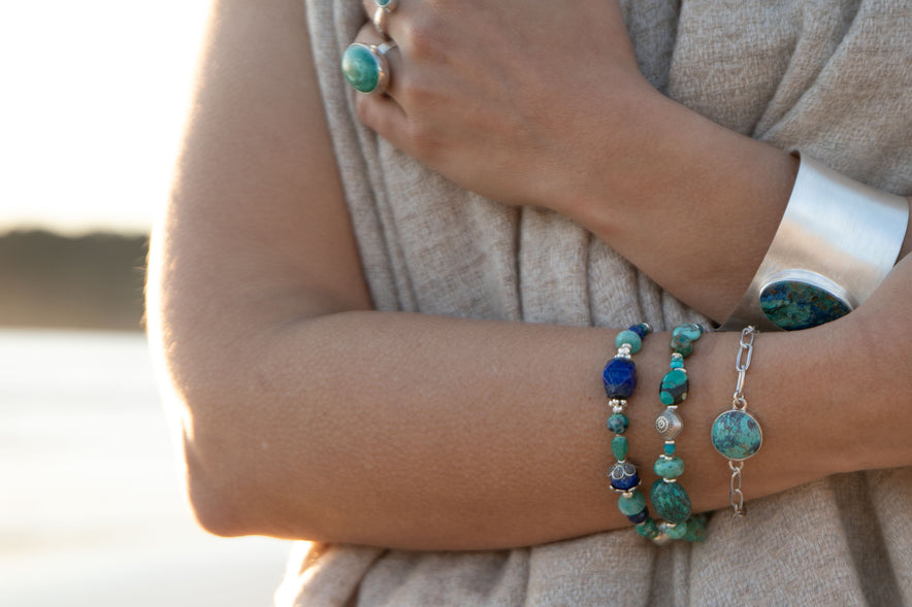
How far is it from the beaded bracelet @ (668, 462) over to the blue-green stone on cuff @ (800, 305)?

65 millimeters

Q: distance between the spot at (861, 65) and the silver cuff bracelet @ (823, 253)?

68 millimeters

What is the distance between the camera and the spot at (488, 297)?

413 millimeters

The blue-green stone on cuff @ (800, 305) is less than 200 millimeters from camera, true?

no

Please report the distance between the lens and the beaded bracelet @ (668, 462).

348 millimeters

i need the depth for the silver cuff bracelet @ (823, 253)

362 millimeters

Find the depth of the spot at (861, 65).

382 millimeters

